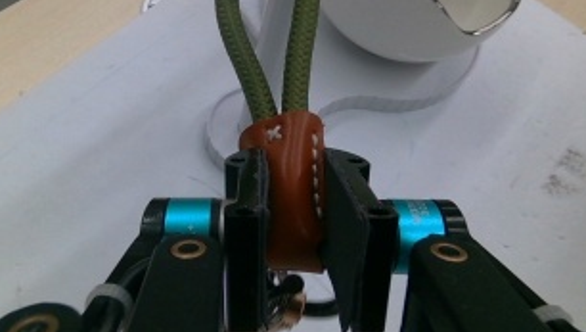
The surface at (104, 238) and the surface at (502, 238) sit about 240 millimetres from each other.
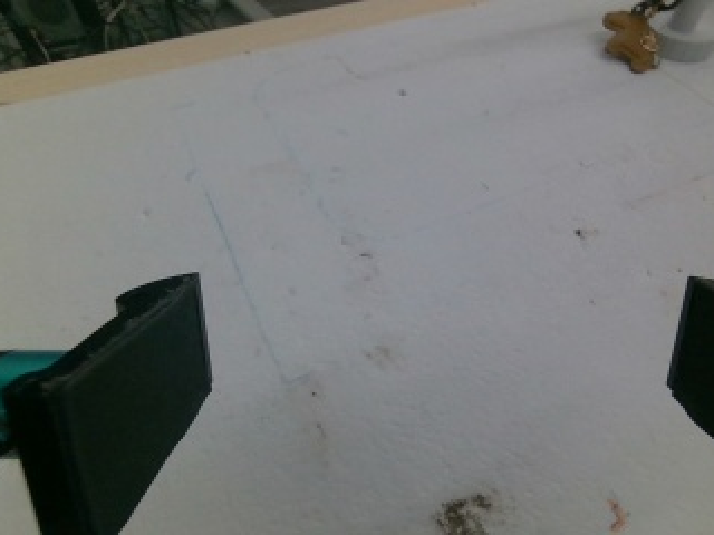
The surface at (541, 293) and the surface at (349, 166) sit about 132 millimetres from each other.
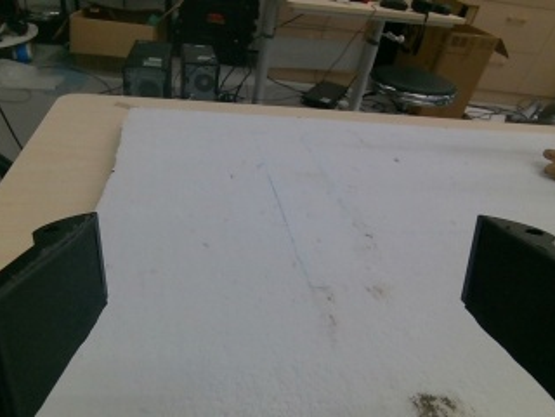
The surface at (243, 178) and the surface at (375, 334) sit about 167 millimetres from each other.
